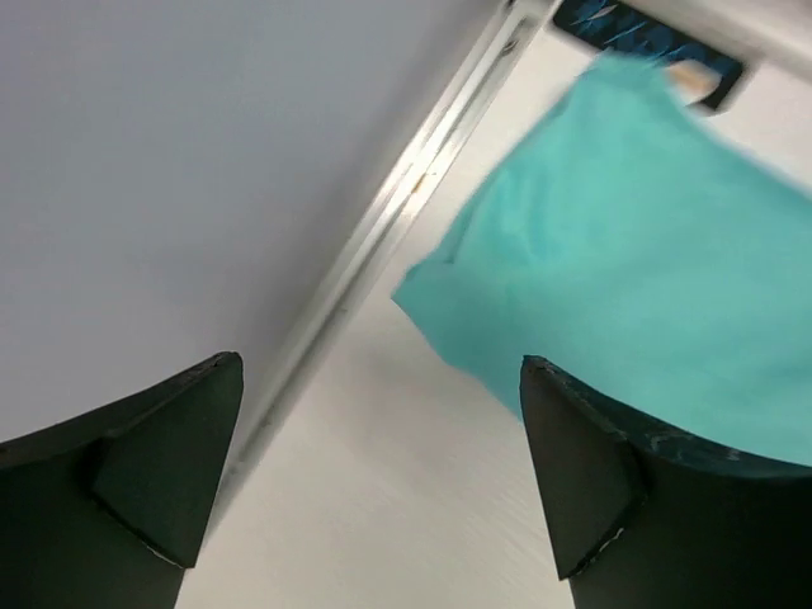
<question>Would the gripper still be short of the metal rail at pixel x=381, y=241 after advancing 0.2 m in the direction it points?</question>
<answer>no</answer>
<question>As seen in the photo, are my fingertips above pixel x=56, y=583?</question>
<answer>yes</answer>
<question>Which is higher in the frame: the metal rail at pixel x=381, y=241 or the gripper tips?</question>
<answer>the metal rail at pixel x=381, y=241</answer>
